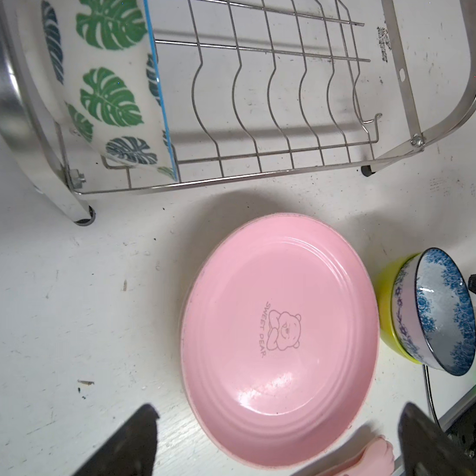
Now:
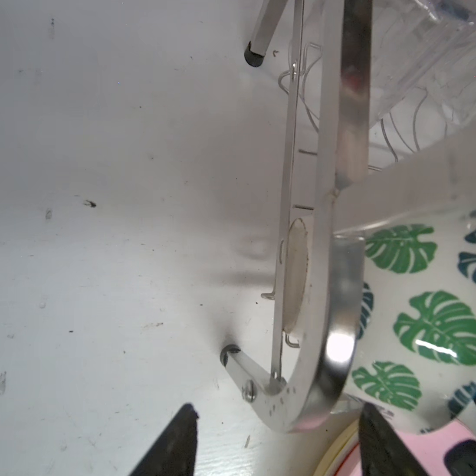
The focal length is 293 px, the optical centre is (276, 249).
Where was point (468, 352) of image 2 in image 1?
moved
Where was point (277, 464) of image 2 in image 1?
[161, 298]
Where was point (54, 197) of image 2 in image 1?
out of view
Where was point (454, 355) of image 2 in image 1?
moved
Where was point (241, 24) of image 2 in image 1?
out of view
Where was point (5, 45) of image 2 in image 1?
out of view
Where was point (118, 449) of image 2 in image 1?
out of view
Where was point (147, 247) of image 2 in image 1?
out of view
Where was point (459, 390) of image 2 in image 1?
moved
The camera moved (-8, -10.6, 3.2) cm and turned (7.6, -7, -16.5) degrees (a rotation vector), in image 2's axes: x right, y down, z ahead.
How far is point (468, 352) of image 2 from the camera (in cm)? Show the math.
Match in image 1: it moved, so can't triangulate
Estimated depth ≈ 9.6 cm
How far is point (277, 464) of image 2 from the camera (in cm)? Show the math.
Match in image 1: (161, 298)
Lens distortion: small, but non-square pixels can throw off triangulation
Estimated depth ≈ 22.4 cm
